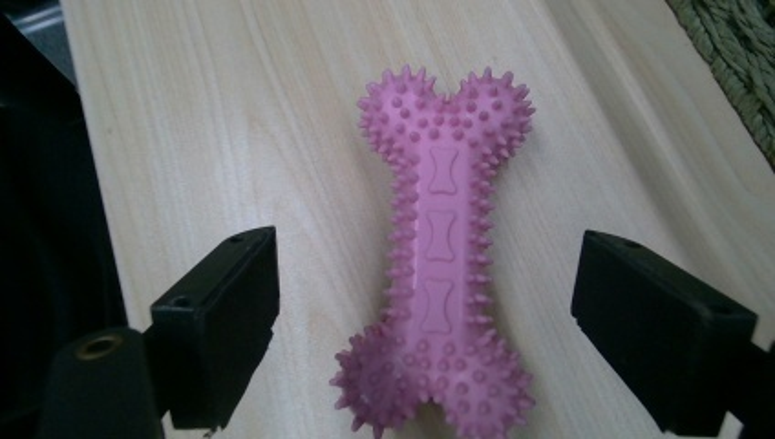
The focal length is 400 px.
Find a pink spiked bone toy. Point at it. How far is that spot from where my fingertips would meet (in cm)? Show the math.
Where the fingertips would meet: pixel (418, 242), depth ≈ 11.2 cm
Pink spiked bone toy: pixel (432, 353), depth ≈ 11.3 cm
Forward = object depth - fingertip depth = 11.3 - 11.2 = 0.1 cm
Right of the fingertips ≈ 0.4 cm
Down from the fingertips ≈ 3.2 cm
Distance = √(forward² + right² + down²) = √(0.1² + 0.4² + 3.2²) = 3.2 cm
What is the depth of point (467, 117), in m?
0.130
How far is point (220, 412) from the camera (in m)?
0.068
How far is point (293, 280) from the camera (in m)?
0.149
